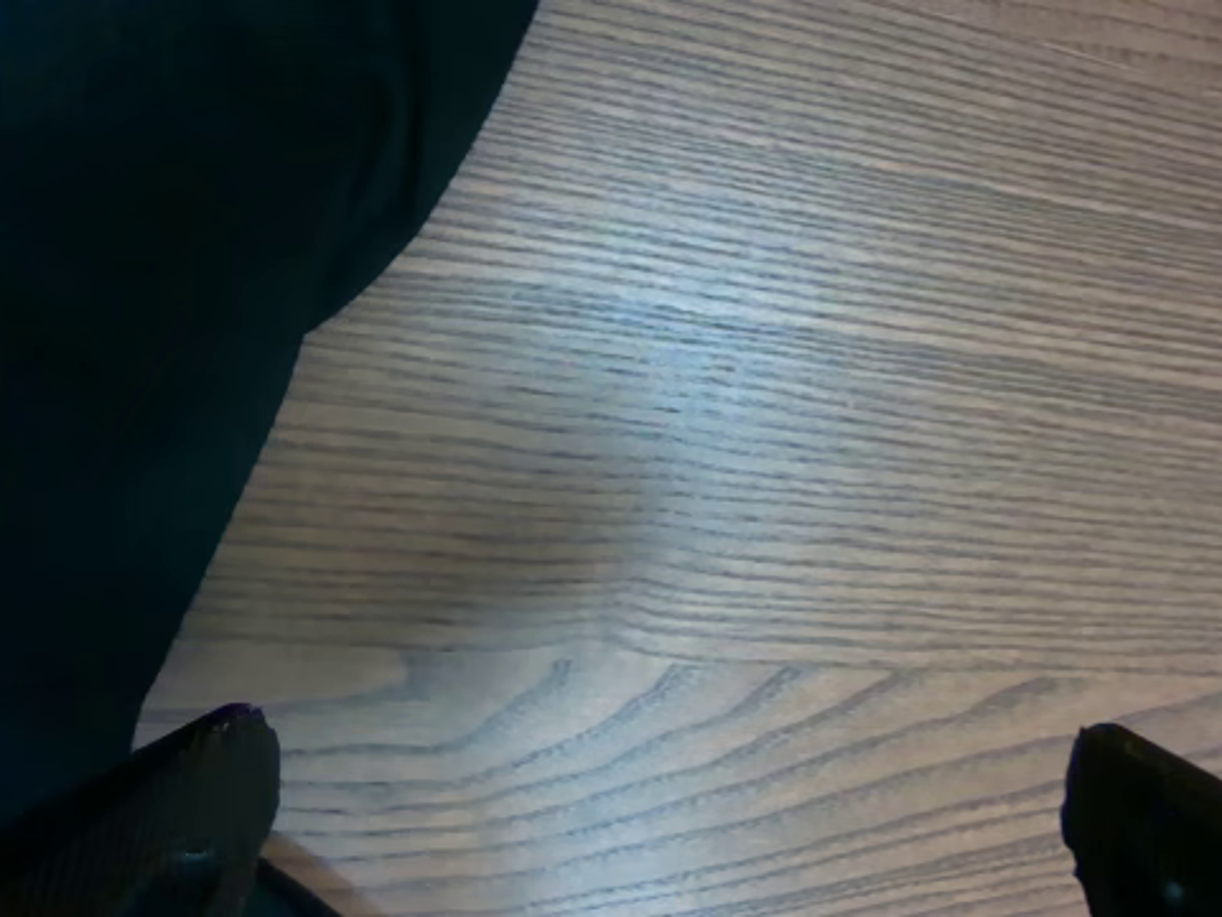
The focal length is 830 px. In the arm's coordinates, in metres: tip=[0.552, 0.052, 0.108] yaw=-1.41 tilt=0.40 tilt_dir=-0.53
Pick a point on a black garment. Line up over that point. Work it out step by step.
Black garment: pixel (156, 166)
Going straight down, the gripper lands at: (555, 529)
Error right in the image ≈ -0.078 m
Error up in the image ≈ 0.080 m
Image right, in the arm's axes = (cos(yaw), sin(yaw)) = (cos(-1.41), sin(-1.41)) = (0.160, -0.987)
Image up, in the arm's axes = (-sin(yaw), cos(yaw)) = (0.987, 0.160)
Move = error right × image right + error up × image up = -0.078 × (0.160, -0.987) + 0.080 × (0.987, 0.160) = (0.066, 0.090) m
Target = tip + move = (0.552, 0.052) + (0.066, 0.090) = (0.618, 0.142) m
Length of the move = √(0.066² + 0.090²) = 0.112 m
Lined up already (within 0.02 m)? 0.112 ≥ 0.02, so no
